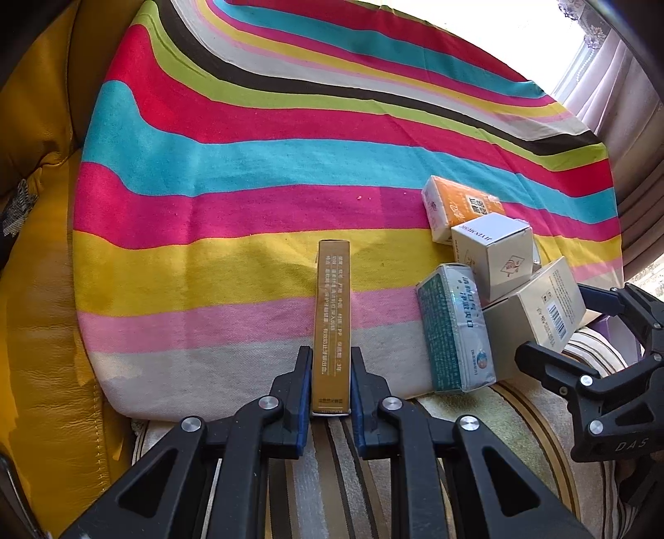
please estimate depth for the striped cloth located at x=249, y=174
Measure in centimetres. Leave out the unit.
17.4

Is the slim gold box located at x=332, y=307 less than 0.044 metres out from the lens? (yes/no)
No.

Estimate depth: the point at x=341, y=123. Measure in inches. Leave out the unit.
8.8

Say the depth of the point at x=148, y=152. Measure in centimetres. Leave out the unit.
13.7

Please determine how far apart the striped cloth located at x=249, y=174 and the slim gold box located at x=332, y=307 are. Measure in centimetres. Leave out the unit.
13.1

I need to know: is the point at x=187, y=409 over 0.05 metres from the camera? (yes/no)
Yes.

